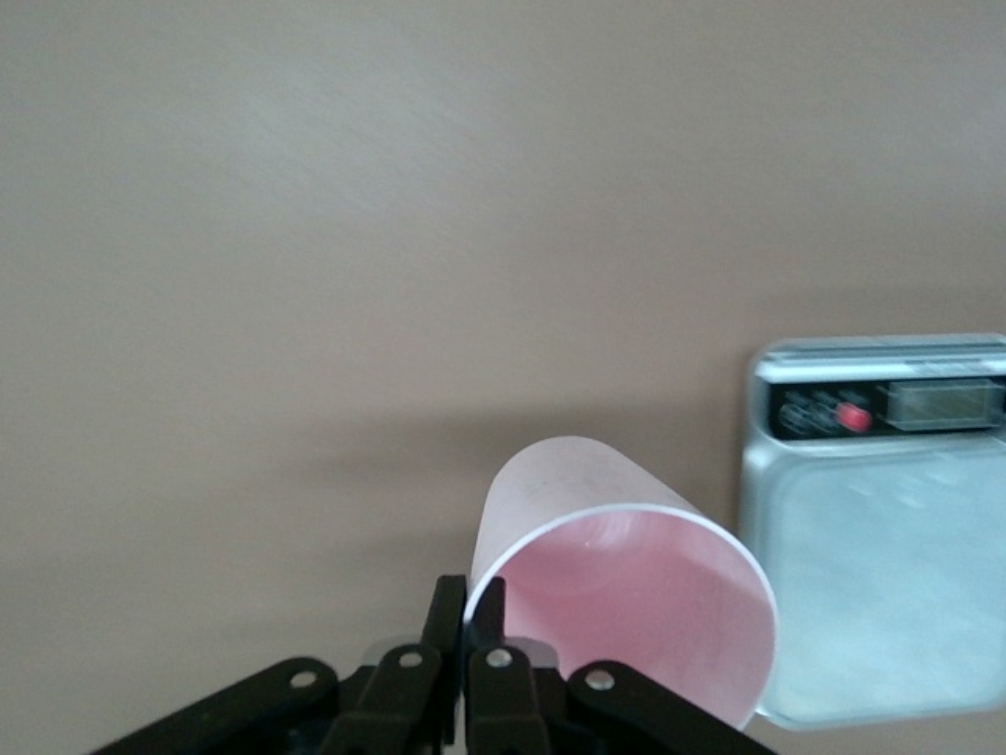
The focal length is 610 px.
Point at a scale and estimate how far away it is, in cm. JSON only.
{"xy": [874, 486], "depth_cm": 29.2}
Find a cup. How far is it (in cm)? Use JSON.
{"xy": [616, 570], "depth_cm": 21.7}
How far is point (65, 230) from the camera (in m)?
0.263
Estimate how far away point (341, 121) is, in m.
0.264
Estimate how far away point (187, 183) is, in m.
0.264
